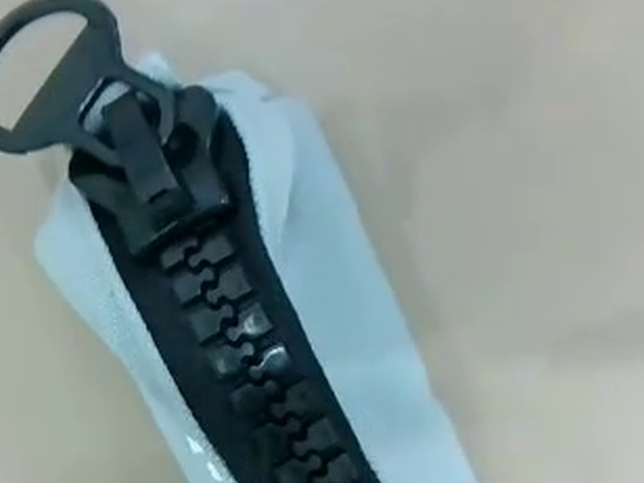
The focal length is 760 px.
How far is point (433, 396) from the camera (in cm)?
22.8
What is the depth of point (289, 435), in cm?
13.8
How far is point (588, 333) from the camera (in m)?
0.223
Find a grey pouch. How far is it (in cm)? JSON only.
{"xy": [249, 314], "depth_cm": 13.8}
